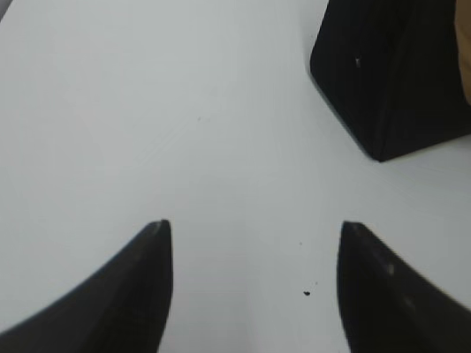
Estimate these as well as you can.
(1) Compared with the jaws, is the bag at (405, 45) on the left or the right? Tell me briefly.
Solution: The bag at (405, 45) is positioned to the gripper's right.
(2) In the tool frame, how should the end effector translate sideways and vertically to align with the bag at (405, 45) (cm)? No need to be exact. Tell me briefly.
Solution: It's 10 centimetres right and 3 centimetres up.
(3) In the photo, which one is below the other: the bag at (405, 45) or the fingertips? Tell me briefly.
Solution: In the photo, the fingertips are below the bag at (405, 45).
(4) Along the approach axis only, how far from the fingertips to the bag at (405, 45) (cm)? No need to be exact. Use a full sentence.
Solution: The approach depth from the fingertips to the bag at (405, 45) is about 20 centimetres.
